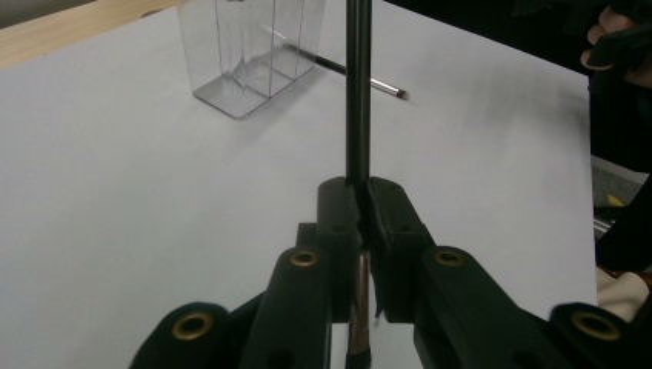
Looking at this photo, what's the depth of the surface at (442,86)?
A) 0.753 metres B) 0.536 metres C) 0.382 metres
C
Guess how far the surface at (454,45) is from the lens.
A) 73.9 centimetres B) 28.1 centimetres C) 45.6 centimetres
C
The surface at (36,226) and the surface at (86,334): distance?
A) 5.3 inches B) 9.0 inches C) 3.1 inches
C
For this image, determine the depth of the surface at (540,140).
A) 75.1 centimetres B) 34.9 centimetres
B
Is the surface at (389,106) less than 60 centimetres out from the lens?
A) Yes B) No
A
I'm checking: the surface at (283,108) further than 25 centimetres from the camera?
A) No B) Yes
B
